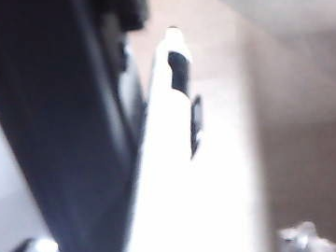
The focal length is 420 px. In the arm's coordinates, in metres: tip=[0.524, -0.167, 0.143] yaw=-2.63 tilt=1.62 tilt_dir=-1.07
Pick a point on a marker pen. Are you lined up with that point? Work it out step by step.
Marker pen: pixel (179, 64)
Spot straight below the gripper: (163, 243)
Offset right in the image ~ -0.001 m
Offset up in the image ~ 0.082 m
Image right, in the arm's axes = (cos(yaw), sin(yaw)) = (cos(-2.63), sin(-2.63)) = (-0.872, -0.490)
Image up, in the arm's axes = (-sin(yaw), cos(yaw)) = (0.490, -0.872)
Move = offset right * image right + offset up * image up = -0.001 * (-0.872, -0.490) + 0.082 * (0.490, -0.872) = (0.041, -0.071) m
Goal = tip + move = (0.524, -0.167) + (0.041, -0.071) = (0.565, -0.238) m
Distance to move = sqrt(0.041**2 + (-0.071)**2) = 0.082 m
Lined up (within 0.02 m)? 0.082 >= 0.02, so no
